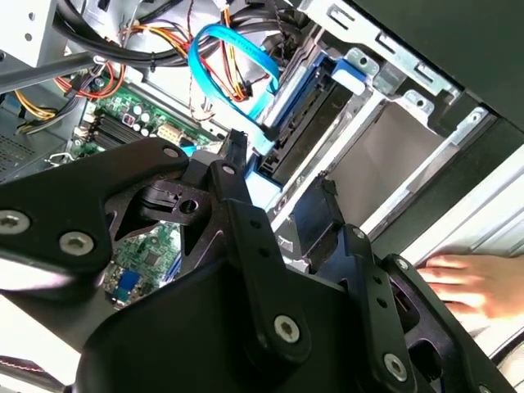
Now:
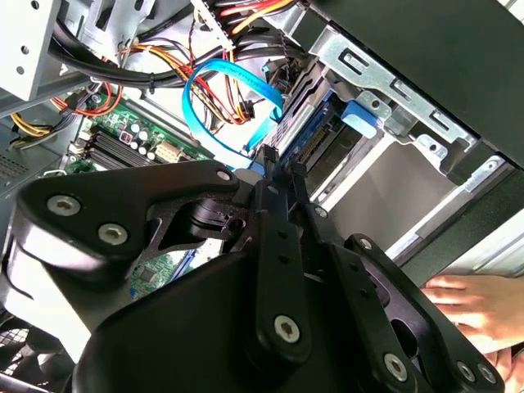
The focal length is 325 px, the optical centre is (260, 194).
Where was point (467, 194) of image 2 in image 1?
[453, 147]
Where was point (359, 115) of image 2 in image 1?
[348, 71]
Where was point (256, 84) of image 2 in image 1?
[253, 52]
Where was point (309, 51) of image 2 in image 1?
[299, 9]
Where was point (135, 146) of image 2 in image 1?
[138, 128]
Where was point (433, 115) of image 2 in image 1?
[417, 67]
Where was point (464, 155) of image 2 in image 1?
[449, 108]
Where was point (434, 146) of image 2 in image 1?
[421, 102]
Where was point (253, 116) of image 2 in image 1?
[251, 95]
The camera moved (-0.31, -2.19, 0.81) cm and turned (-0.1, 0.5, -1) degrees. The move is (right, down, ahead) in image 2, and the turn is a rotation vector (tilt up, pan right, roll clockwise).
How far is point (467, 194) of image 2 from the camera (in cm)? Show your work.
Match in image 1: (453, 147)
Lens distortion: small
Corrected for the turn = (453, 147) rotated by (0.1, -0.5, 1) degrees = (450, 150)
Parallax in y = 150 - 194 = -44 px
Pixels from centre = 150 - 194 = -44 px
Depth = (focal length · move down - pixels from centre · move ahead) / parallax = (325 · (-2.19) - (-44) · 0.81) / (-44) = (-711.75 - (-35.64)) / (-44) = -676.11 / (-44) = 15.4 cm
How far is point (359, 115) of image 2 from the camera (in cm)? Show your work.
Match in image 1: (348, 71)
Lens distortion: small
Corrected for the turn = (348, 71) rotated by (0.1, -0.5, 1) degrees = (347, 72)
Parallax in y = 72 - 115 = -43 px
Pixels from centre = 72 - 194 = -122 px
Depth = (focal length · move down - pixels from centre · move ahead) / parallax = (325 · (-2.19) - (-122) · 0.81) / (-43) = (-711.75 - (-98.82)) / (-43) = -612.93 / (-43) = 14.3 cm
